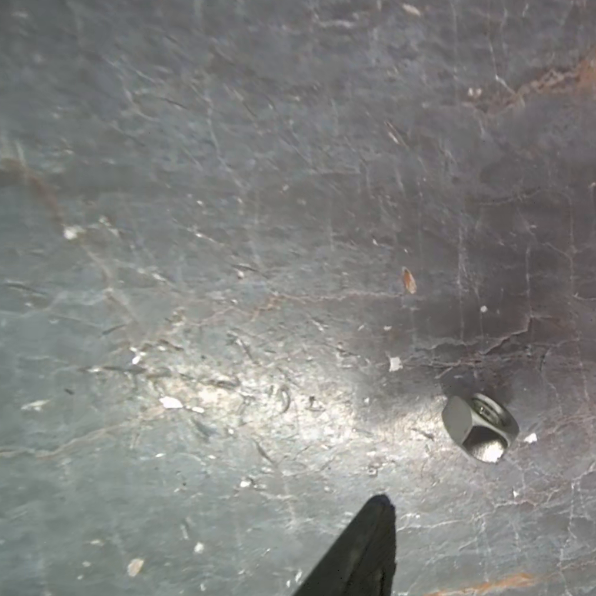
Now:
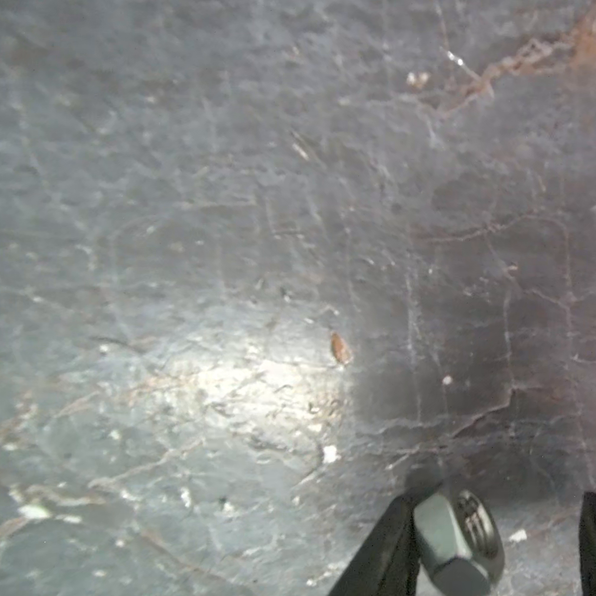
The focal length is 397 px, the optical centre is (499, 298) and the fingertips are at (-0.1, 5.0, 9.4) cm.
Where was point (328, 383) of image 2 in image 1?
[398, 307]
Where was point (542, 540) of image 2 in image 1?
[549, 442]
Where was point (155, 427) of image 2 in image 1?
[269, 337]
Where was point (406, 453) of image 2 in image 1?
[450, 366]
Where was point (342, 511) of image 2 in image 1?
[400, 412]
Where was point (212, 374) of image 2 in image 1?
[316, 297]
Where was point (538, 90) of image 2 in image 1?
[554, 103]
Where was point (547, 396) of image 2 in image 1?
[555, 325]
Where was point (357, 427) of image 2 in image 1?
[416, 343]
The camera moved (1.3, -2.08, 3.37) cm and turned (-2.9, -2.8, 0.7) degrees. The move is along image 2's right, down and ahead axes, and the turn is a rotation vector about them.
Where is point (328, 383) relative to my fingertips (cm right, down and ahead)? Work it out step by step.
Same point in image 1: (398, 307)
Lens distortion: small
Without the rotation = (398, 307) rotated by (2.9, 2.8, -0.7) degrees = (418, 288)
Disparity in y = 288 - 383 = -95 px
Pixels from centre = 288 - 298 = -10 px
Depth = (focal length * move down - pixels from centre * move ahead) / disparity = (397 * (-2.08) - (-10) * 3.37) / (-95) = (-825.76 - (-33.7)) / (-95) = -792.06 / (-95) = 8.3 cm
Right of the camera = (x - centre x) * depth / focal length = (328 - 499) * 8.3 / 397 = -3.6 cm
Down from the camera = (y - centre y) * depth / focal length = (383 - 298) * 8.3 / 397 = 1.8 cm
Offset = (right, down, depth) - fingertips = (-3.6, 1.8, 8.3) - (-0.1, 5.0, 9.4) = (-3.5, -3.2, -1.1) cm
Between the fingers? no
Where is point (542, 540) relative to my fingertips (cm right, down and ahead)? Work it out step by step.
Same point in image 1: (549, 442)
Lens distortion: small
Without the rotation = (549, 442) rotated by (2.9, 2.8, -0.7) degrees = (569, 420)
Disparity in y = 420 - 540 = -120 px
Pixels from centre = 420 - 298 = 122 px
Depth = (focal length * move down - pixels from centre * move ahead) / disparity = (397 * (-2.08) - 122 * 3.37) / (-120) = (-825.76 - 411.14) / (-120) = -1236.9 / (-120) = 10.3 cm
Right of the camera ~ 1.1 cm
Down from the camera ~ 5.9 cm
Offset = (right, down, depth) - fingertips = (1.1, 5.9, 10.3) - (-0.1, 5.0, 9.4) = (1.2, 0.9, 0.9) cm
Between the fingers? maybe
